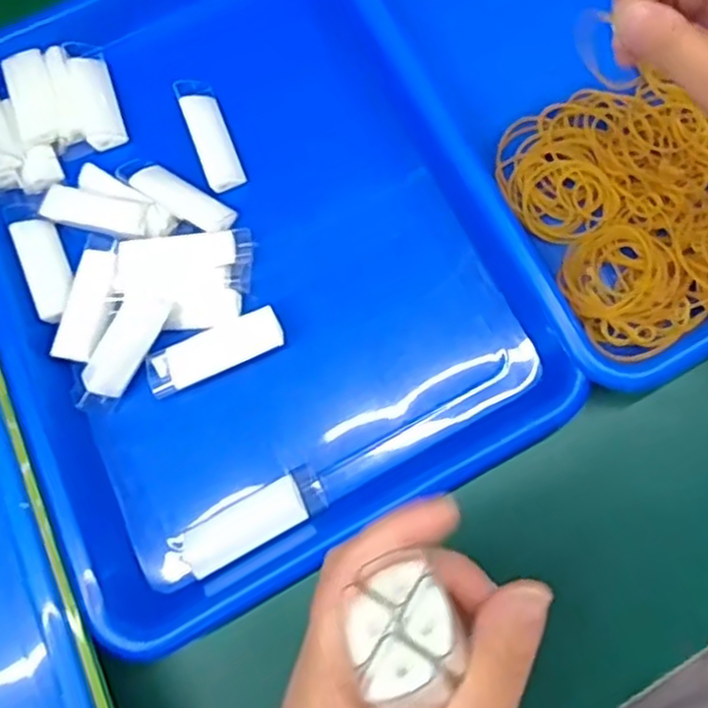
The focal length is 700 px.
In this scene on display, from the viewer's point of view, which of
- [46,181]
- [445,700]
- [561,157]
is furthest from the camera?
[46,181]

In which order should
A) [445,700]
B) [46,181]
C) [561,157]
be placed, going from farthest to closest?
[46,181] → [561,157] → [445,700]

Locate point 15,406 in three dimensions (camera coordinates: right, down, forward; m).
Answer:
(-0.153, 0.017, 0.360)

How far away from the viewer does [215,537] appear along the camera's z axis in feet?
1.156

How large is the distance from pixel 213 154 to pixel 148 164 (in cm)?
4.0

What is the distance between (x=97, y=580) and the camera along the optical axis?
1.147 ft

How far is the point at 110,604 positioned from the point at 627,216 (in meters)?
0.299

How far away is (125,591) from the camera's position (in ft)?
1.165

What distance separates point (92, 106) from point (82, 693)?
0.926 feet

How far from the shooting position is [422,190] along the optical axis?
37.5 centimetres

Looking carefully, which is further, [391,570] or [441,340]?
[441,340]

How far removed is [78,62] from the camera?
0.400 metres

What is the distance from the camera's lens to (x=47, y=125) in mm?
392

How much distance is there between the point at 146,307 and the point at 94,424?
2.39 inches

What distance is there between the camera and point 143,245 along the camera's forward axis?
1.229 ft

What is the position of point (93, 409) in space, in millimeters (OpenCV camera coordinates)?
(-125, 20, 379)

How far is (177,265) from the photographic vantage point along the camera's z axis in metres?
0.371

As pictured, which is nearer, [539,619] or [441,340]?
[539,619]

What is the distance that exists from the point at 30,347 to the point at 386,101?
0.719 ft

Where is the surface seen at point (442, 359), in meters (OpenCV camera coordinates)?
(0.047, -0.002, 0.366)

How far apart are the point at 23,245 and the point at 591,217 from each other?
0.976ft

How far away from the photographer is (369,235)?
1.252 ft

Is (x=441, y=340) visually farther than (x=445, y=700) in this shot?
Yes
